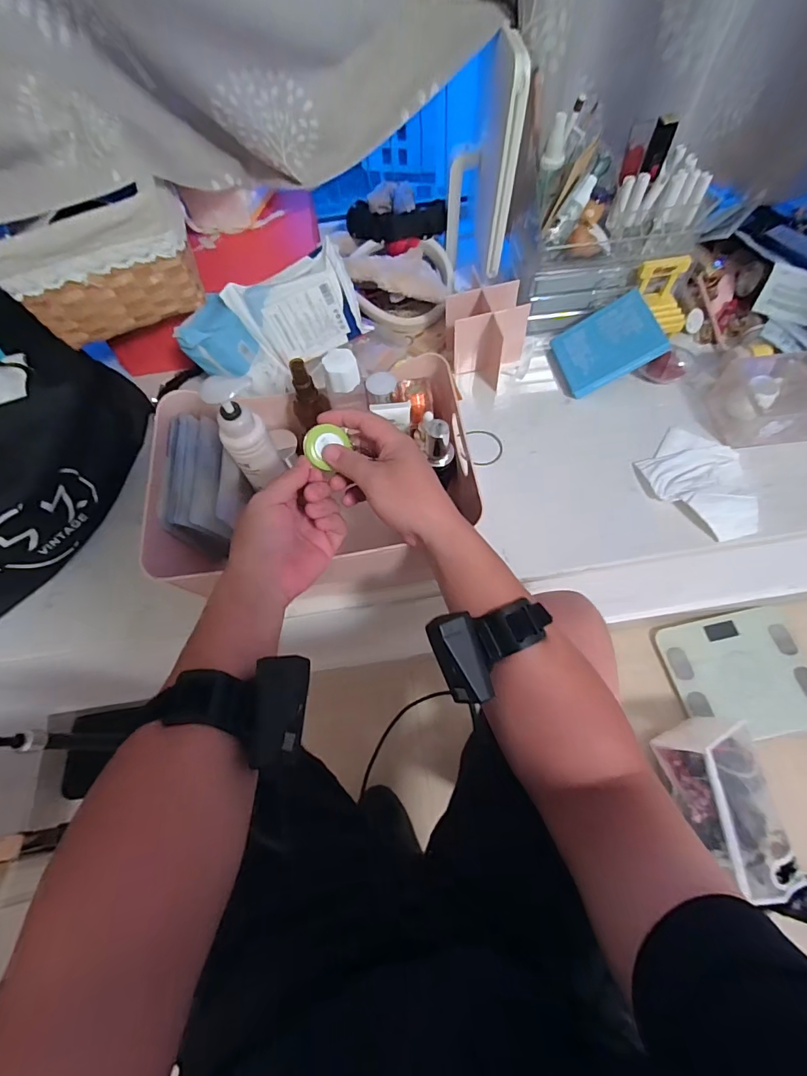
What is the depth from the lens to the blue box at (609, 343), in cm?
63.9
